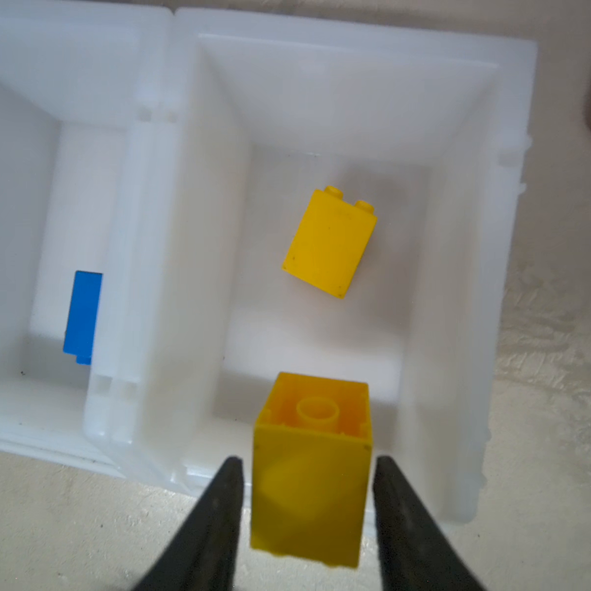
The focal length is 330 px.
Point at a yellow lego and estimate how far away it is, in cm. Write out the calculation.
Pixel: (330, 243)
Endpoints: (311, 285), (347, 203)
Size in pixels = sqrt((347 - 311)^2 + (285 - 203)^2) = 90 px
Physical size: about 3.8 cm
Distance from the camera = focal length * physical size / size in pixels = 330 * 3.8 / 90 = 13.9 cm
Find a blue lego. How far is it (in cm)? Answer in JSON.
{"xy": [83, 316], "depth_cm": 16.7}
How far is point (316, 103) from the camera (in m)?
0.137
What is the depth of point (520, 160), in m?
0.104
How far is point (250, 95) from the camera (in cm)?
13.9
